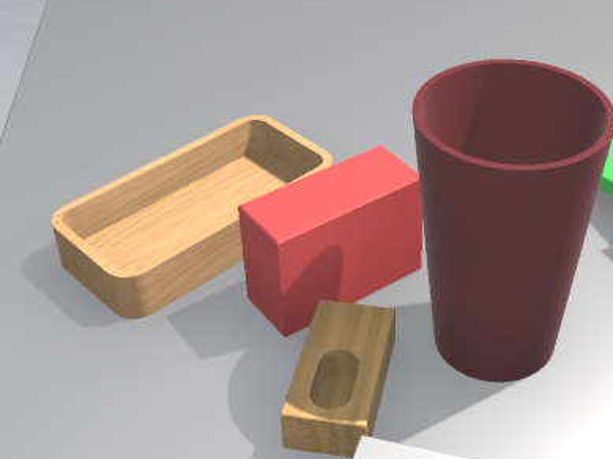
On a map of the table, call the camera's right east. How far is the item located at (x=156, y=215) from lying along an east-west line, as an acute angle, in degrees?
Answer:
42
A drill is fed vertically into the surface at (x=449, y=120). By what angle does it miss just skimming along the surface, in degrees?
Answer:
6
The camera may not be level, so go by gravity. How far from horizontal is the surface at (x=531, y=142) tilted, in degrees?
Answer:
84
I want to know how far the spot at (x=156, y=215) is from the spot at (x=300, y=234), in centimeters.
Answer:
11.5
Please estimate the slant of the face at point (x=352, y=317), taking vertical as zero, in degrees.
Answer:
90
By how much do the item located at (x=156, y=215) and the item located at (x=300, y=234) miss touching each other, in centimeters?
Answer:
2.2
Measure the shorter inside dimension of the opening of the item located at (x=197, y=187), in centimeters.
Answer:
5.5
